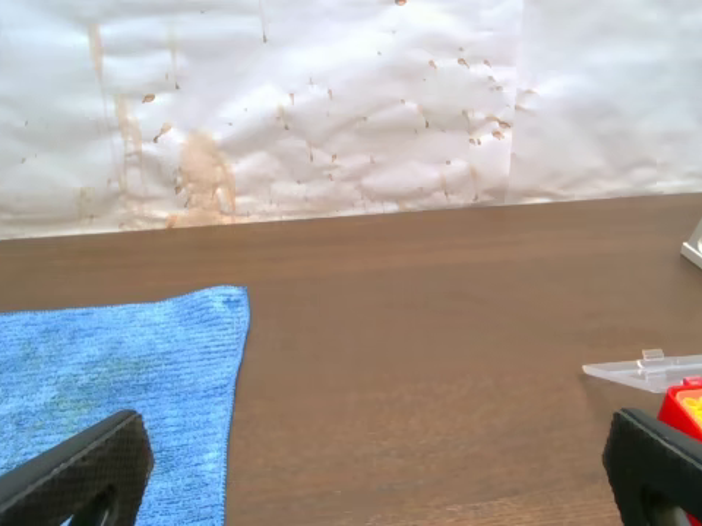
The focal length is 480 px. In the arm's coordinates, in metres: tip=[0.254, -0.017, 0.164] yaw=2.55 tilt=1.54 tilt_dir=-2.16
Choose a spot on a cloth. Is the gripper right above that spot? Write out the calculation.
Cloth: at (22, 374)
Spot straight below the gripper: below the picture
Error right in the picture ≈ -0.280 m
Error up in the picture ≈ 0.190 m
Picture right, in the arm's axes = (cos(yaw), sin(yaw)) = (cos(2.55), sin(2.55)) = (-0.830, 0.558)
Picture up, in the arm's axes = (-sin(yaw), cos(yaw)) = (-0.558, -0.830)
Move = error right × picture right + error up × picture up = -0.280 × (-0.830, 0.558) + 0.190 × (-0.558, -0.830) = (0.126, -0.314) m
Target = tip + move = (0.254, -0.017) + (0.126, -0.314) = (0.380, -0.331) m
Distance to move = √(0.126² + (-0.314)²) = 0.338 m
Lined up (within 0.02 m)? 0.338 ≥ 0.02, so no
